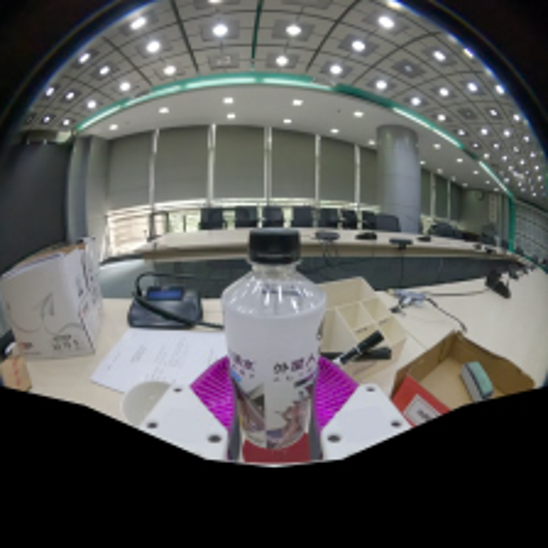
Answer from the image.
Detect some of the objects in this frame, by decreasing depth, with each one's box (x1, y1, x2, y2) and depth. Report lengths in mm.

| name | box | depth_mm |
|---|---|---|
| black office chair | [362, 210, 377, 230] | 5682 |
| black office chair | [340, 210, 357, 230] | 5503 |
| black office chair | [318, 208, 340, 228] | 5245 |
| black office chair | [291, 206, 313, 228] | 4942 |
| black office chair | [262, 206, 284, 228] | 4865 |
| black office chair | [235, 206, 257, 228] | 4485 |
| black office chair | [198, 208, 228, 230] | 4211 |
| black office chair | [377, 213, 401, 232] | 3076 |
| beige compartment organizer | [320, 279, 406, 374] | 384 |
| white paper sheet | [91, 328, 228, 391] | 340 |

